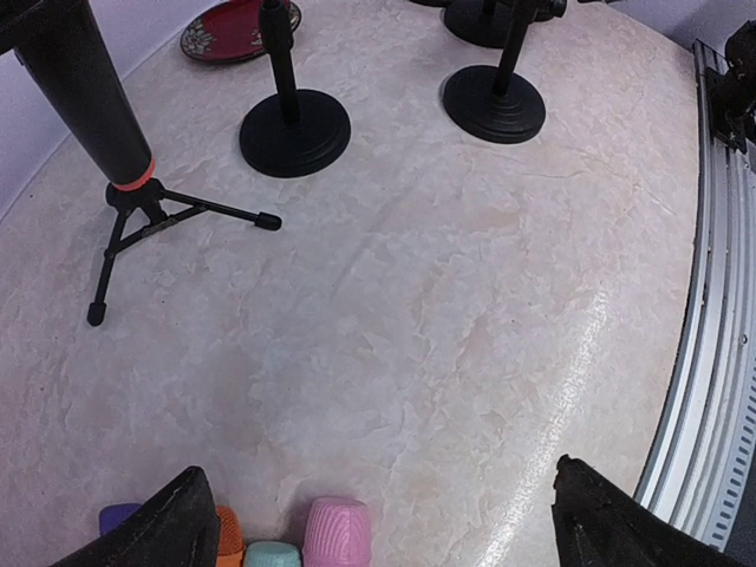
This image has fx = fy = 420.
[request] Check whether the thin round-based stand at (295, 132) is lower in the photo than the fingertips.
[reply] No.
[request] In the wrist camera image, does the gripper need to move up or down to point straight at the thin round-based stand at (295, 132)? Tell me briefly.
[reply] Head up to aim at the thin round-based stand at (295, 132).
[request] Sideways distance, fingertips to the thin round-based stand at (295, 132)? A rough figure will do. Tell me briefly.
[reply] 3 in left or so.
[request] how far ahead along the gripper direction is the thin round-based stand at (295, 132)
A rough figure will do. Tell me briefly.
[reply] It's 13 in.
